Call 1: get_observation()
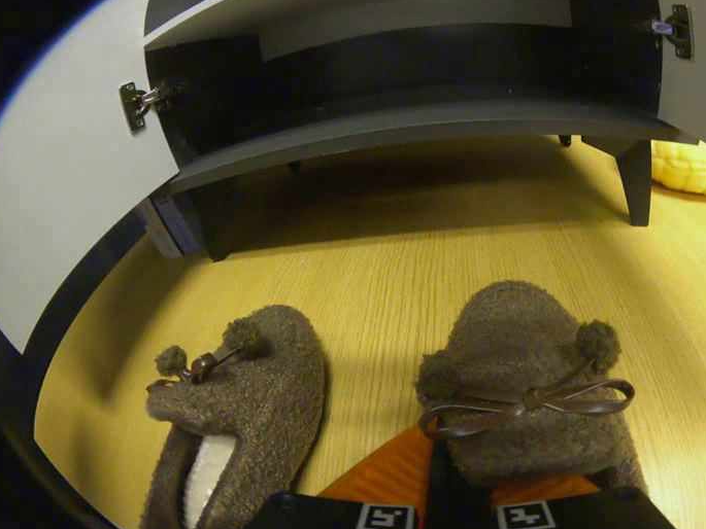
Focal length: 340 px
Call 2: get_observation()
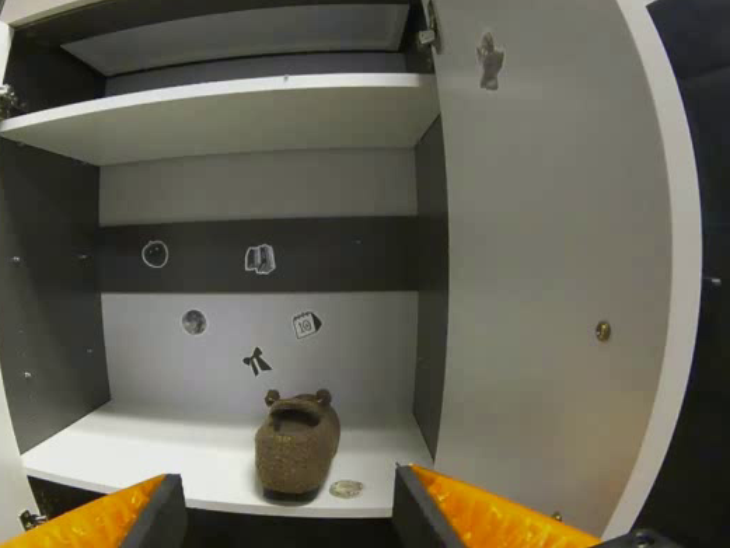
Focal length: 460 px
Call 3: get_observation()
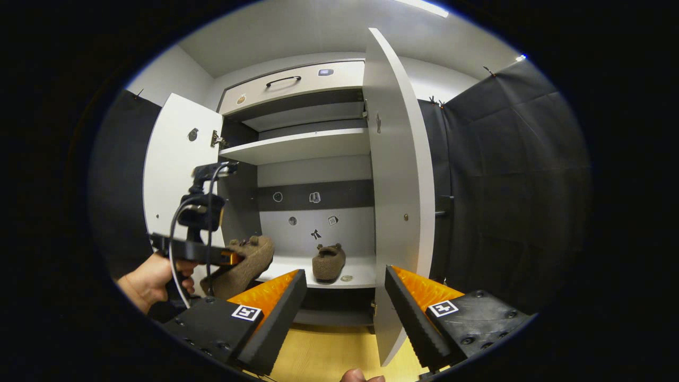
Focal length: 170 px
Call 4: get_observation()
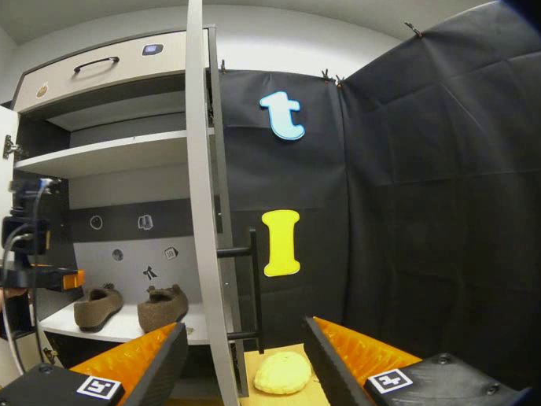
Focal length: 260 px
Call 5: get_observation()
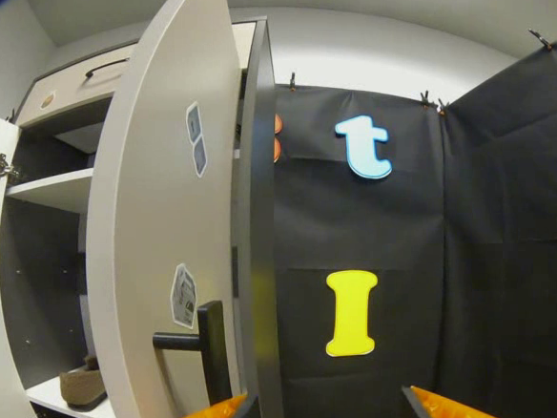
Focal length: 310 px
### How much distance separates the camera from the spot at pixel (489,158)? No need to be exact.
791 mm

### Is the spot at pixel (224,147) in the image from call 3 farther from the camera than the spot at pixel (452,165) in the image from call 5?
no

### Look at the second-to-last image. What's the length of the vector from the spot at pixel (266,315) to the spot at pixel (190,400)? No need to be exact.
705 mm

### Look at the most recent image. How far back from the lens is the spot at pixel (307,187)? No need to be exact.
1016 mm

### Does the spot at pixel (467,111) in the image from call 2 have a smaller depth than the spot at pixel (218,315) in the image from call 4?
no

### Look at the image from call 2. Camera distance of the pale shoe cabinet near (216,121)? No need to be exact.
455 mm

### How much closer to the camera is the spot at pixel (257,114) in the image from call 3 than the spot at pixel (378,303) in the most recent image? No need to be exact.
464 mm

